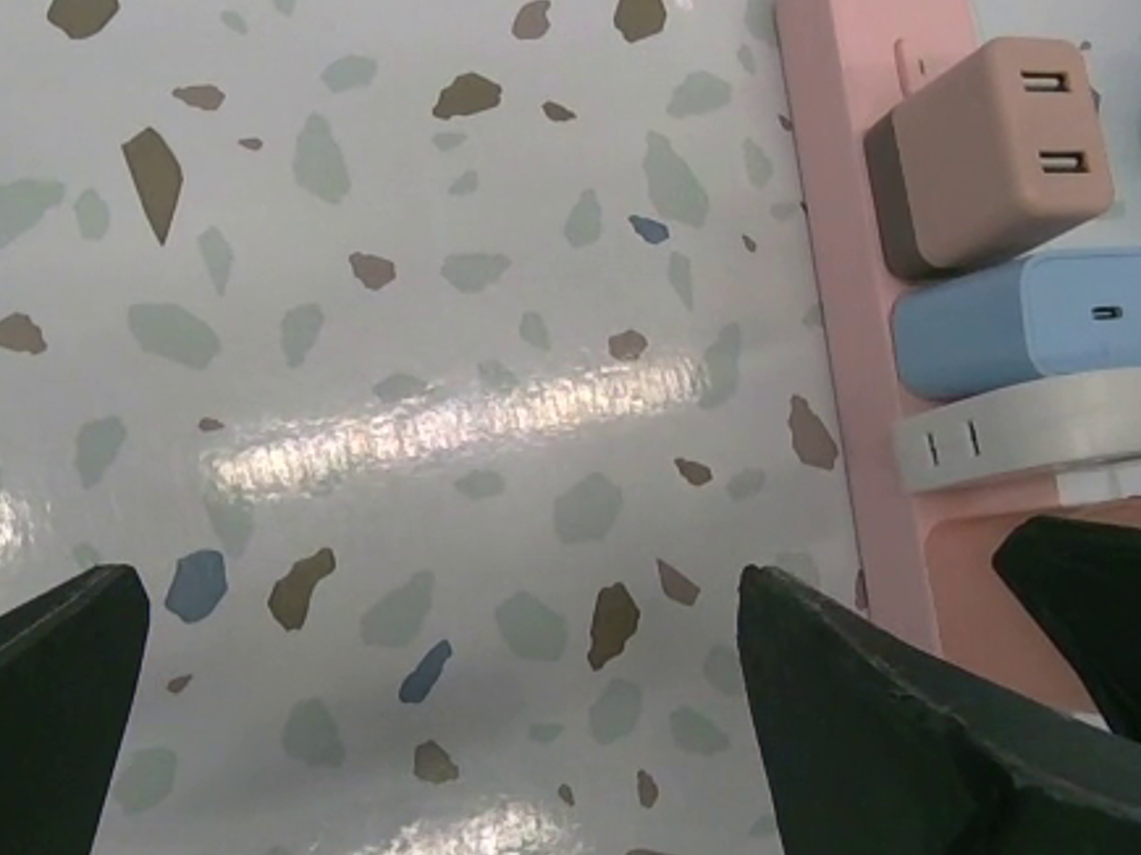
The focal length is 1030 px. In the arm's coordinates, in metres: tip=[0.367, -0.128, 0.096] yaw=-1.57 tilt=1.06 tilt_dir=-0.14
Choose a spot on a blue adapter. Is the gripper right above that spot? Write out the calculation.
Blue adapter: pixel (1081, 310)
Spot straight below the gripper: (360, 599)
Offset right in the picture ≈ 0.137 m
Offset up in the picture ≈ 0.056 m
Picture right, in the arm's axes = (cos(yaw), sin(yaw)) = (cos(-1.57), sin(-1.57)) = (0.001, -1.000)
Picture up, in the arm's axes = (-sin(yaw), cos(yaw)) = (1.000, 0.001)
Move = offset right × picture right + offset up × picture up = 0.137 × (0.001, -1.000) + 0.056 × (1.000, 0.001) = (0.056, -0.137) m
Target = tip + move = (0.367, -0.128) + (0.056, -0.137) = (0.423, -0.265) m
Distance to move = √(0.056² + (-0.137)²) = 0.148 m
Lined up (within 0.02 m)? 0.148 ≥ 0.02, so no
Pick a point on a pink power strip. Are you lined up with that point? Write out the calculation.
Pink power strip: pixel (877, 17)
Spot straight below the gripper: (360, 599)
Offset right in the picture ≈ 0.125 m
Offset up in the picture ≈ 0.147 m
Picture right, in the arm's axes = (cos(yaw), sin(yaw)) = (cos(-1.57), sin(-1.57)) = (0.001, -1.000)
Picture up, in the arm's axes = (-sin(yaw), cos(yaw)) = (1.000, 0.001)
Move = offset right × picture right + offset up × picture up = 0.125 × (0.001, -1.000) + 0.147 × (1.000, 0.001) = (0.147, -0.125) m
Target = tip + move = (0.367, -0.128) + (0.147, -0.125) = (0.514, -0.253) m
Distance to move = √(0.147² + (-0.125)²) = 0.193 m
Lined up (within 0.02 m)? 0.193 ≥ 0.02, so no
